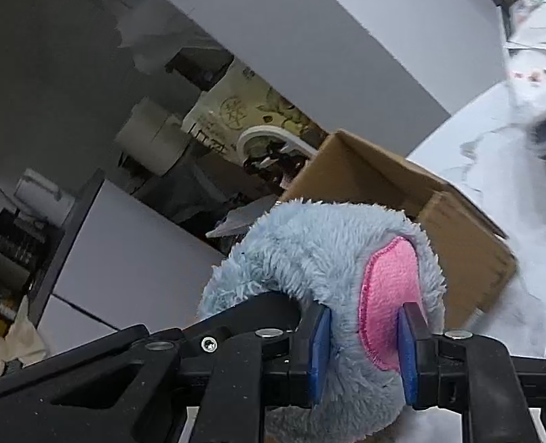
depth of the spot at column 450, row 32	117.3 cm
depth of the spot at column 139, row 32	114.3 cm
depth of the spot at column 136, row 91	221.9 cm
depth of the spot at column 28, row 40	209.9 cm
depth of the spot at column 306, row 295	14.4 cm
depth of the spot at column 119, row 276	171.7 cm
